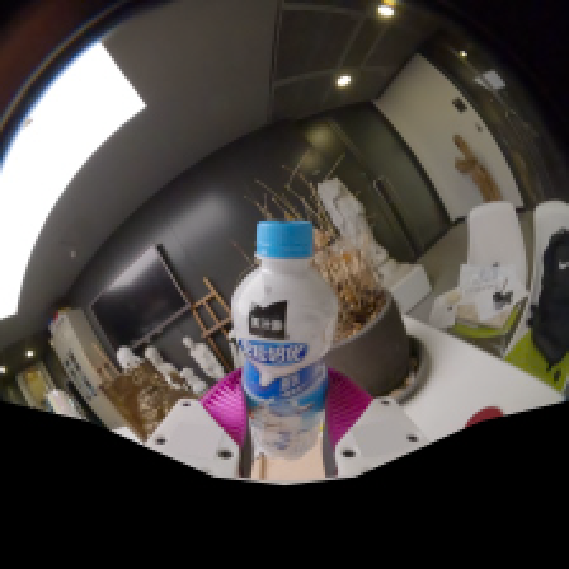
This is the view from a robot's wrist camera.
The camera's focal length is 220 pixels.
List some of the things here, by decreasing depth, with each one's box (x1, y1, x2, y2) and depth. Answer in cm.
wooden easel: [191, 277, 231, 371], 244.6 cm
black television: [91, 246, 191, 351], 233.4 cm
white statue: [183, 338, 226, 381], 225.5 cm
white statue: [117, 345, 142, 371], 210.1 cm
white statue: [318, 178, 412, 287], 209.4 cm
white statue: [180, 368, 208, 396], 79.2 cm
gray plant pot: [325, 292, 412, 396], 38.7 cm

